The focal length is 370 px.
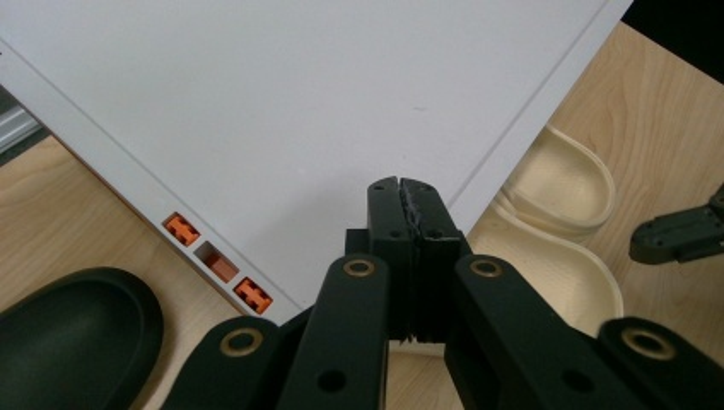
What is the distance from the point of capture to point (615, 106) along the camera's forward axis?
39.4cm

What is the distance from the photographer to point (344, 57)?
0.134 metres

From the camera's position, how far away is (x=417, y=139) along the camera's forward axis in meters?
0.126

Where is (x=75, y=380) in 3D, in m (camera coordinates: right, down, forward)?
(-0.156, 0.095, 0.201)

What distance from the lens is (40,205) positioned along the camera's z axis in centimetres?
25.9

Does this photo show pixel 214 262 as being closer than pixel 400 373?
Yes

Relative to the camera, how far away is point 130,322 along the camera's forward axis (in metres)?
0.217

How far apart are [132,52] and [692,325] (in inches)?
16.65

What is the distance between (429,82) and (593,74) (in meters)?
0.373

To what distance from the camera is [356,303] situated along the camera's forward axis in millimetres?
61

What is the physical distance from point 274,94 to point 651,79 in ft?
1.581

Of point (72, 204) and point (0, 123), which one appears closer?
point (72, 204)

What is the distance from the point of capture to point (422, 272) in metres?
0.078

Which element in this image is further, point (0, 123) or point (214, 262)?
point (0, 123)

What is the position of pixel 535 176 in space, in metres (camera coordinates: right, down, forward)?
(0.159, -0.026, 0.339)

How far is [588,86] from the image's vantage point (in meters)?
0.400

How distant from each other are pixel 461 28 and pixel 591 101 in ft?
1.045
